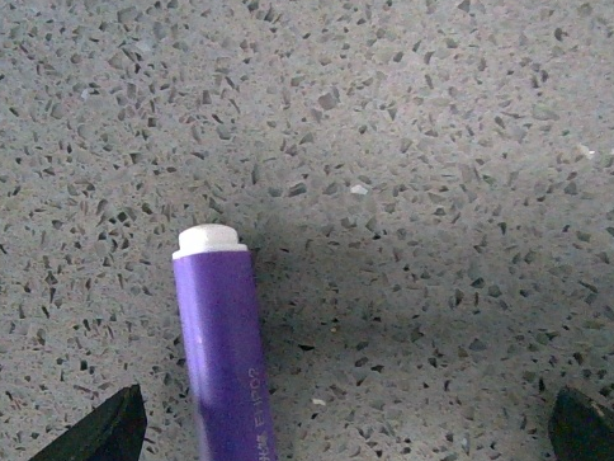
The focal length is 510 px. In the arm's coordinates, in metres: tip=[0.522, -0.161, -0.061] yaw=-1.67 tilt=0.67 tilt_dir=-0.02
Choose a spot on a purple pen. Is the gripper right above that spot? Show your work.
Purple pen: pixel (212, 264)
Spot straight below the gripper: (338, 405)
Offset right in the image ≈ -0.025 m
Offset up in the image ≈ 0.027 m
Image right, in the arm's axes = (cos(yaw), sin(yaw)) = (cos(-1.67), sin(-1.67)) = (-0.099, -0.995)
Image up, in the arm's axes = (-sin(yaw), cos(yaw)) = (0.995, -0.099)
Move = offset right × image right + offset up × image up = -0.025 × (-0.099, -0.995) + 0.027 × (0.995, -0.099) = (0.029, 0.022) m
Goal = tip + move = (0.522, -0.161) + (0.029, 0.022) = (0.551, -0.139) m
Length of the move = √(0.029² + 0.022²) = 0.036 m
Lined up (within 0.02 m)? 0.036 ≥ 0.02, so no
